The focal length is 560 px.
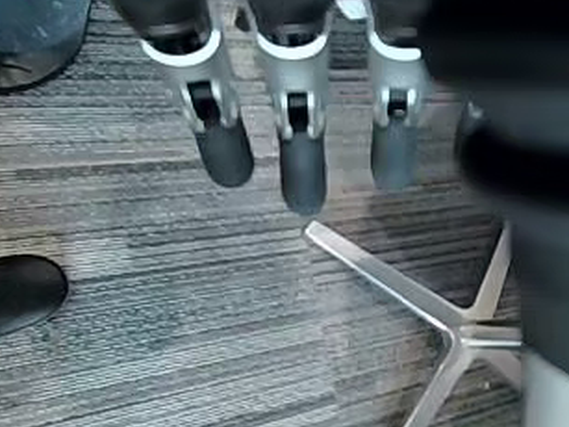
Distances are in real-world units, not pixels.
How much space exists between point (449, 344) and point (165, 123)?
0.400 m

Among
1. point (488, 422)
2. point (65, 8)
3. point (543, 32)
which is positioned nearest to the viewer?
point (543, 32)

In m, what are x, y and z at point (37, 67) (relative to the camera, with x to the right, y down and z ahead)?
(-0.215, -0.125, 0.559)

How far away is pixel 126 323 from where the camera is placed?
57.8 cm

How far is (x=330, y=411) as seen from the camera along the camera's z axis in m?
0.627

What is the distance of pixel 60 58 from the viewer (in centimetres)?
56.9

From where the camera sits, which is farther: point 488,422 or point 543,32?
point 488,422

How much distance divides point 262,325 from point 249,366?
4.7 centimetres

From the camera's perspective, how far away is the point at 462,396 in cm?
68.5

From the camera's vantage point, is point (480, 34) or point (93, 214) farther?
point (93, 214)

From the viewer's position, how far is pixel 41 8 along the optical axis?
18.96 inches

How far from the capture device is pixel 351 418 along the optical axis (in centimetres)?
63.3

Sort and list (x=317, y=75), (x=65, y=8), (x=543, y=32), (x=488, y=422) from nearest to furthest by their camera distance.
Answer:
(x=543, y=32) < (x=317, y=75) < (x=65, y=8) < (x=488, y=422)

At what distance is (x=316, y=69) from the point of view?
0.141 meters

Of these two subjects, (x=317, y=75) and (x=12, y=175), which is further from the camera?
(x=12, y=175)

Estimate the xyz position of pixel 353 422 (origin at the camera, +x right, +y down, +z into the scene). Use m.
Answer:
(0.081, 0.247, 0.633)

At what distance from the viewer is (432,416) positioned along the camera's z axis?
62.7 centimetres

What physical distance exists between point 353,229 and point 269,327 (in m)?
0.158

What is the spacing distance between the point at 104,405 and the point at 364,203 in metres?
0.366

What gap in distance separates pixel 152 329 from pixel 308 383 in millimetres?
182

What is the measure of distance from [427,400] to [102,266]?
385 mm

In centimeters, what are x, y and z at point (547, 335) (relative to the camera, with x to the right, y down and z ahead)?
(3.1, 1.4, 6.1)

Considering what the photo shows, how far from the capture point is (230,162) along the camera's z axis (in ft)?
0.567
